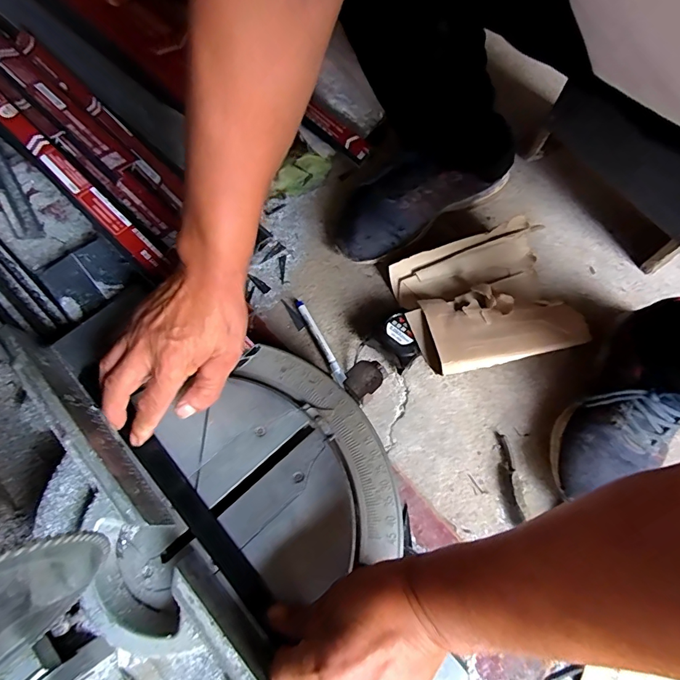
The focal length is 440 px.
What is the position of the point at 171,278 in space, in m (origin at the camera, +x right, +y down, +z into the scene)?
(-0.146, -0.053, 0.379)

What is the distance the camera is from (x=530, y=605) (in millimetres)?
234

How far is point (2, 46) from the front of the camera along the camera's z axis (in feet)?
2.17

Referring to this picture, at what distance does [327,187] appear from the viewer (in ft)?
2.16

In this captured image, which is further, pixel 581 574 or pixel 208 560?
pixel 208 560

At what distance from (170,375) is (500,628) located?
0.29 meters

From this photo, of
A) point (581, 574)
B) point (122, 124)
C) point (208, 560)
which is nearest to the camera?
point (581, 574)

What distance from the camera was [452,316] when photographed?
1.776 feet

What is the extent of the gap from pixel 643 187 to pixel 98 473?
2.220 ft

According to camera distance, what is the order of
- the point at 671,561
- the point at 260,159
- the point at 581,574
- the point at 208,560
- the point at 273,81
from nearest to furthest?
the point at 671,561, the point at 581,574, the point at 273,81, the point at 260,159, the point at 208,560

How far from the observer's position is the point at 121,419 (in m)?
0.39

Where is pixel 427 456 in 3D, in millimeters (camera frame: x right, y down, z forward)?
(104, 139, 520)

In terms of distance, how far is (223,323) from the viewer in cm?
37.3

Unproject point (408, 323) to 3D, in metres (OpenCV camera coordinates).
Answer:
(0.085, -0.021, 0.539)

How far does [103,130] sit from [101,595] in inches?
22.37

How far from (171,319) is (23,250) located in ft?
1.15

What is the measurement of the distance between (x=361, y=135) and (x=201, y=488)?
52.1cm

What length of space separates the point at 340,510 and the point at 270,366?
0.16 m

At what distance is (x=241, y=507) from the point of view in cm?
39.6

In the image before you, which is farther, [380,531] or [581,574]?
[380,531]

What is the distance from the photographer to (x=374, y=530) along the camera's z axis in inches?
16.05

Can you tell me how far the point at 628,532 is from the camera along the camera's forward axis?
0.20 m

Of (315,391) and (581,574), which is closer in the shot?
(581,574)
